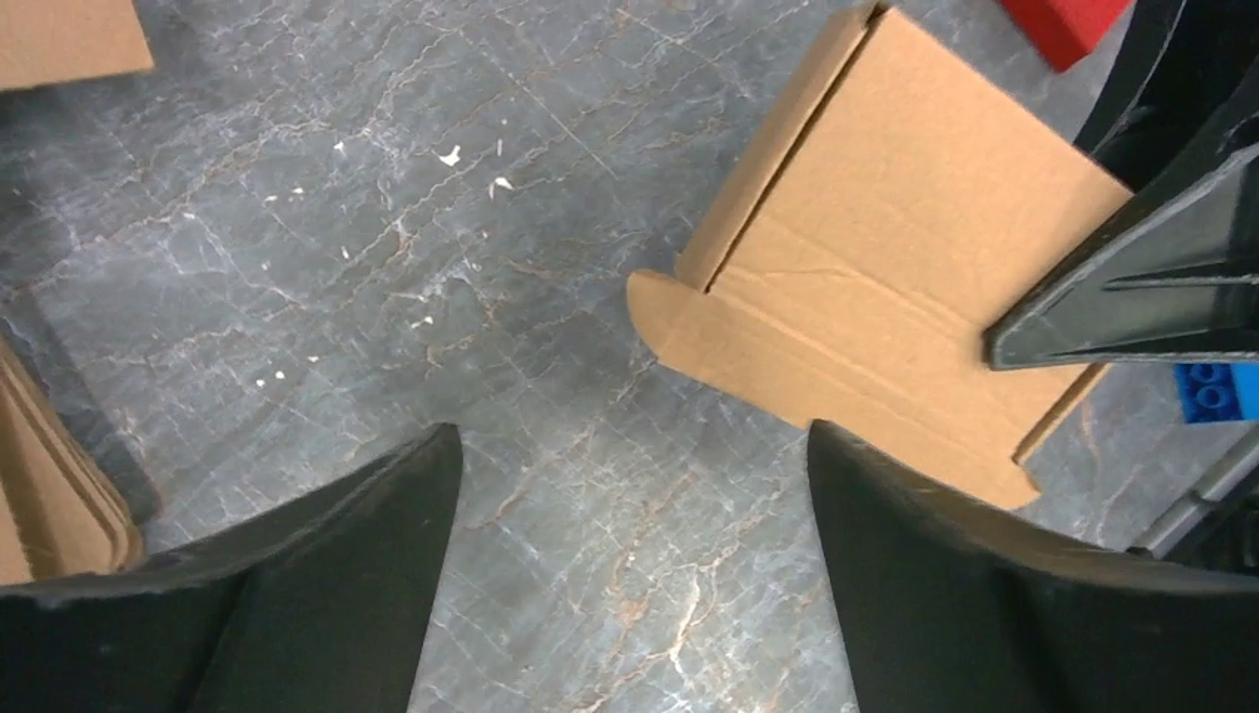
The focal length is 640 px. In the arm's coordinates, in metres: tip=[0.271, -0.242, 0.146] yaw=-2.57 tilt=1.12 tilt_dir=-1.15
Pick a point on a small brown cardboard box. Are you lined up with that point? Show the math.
Small brown cardboard box: pixel (910, 199)
Where the gripper would land if lowered vertically: (541, 466)
Offset right in the image ≈ 0.073 m
Offset up in the image ≈ 0.064 m
Image right, in the arm's axes = (cos(yaw), sin(yaw)) = (cos(-2.57), sin(-2.57)) = (-0.841, -0.541)
Image up, in the arm's axes = (-sin(yaw), cos(yaw)) = (0.541, -0.841)
Move = offset right * image right + offset up * image up = 0.073 * (-0.841, -0.541) + 0.064 * (0.541, -0.841) = (-0.027, -0.093) m
Target = tip + move = (0.271, -0.242) + (-0.027, -0.093) = (0.244, -0.335) m
Distance to move = sqrt((-0.027)^2 + (-0.093)^2) = 0.097 m
Lined up (within 0.02 m)? 0.097 >= 0.02, so no
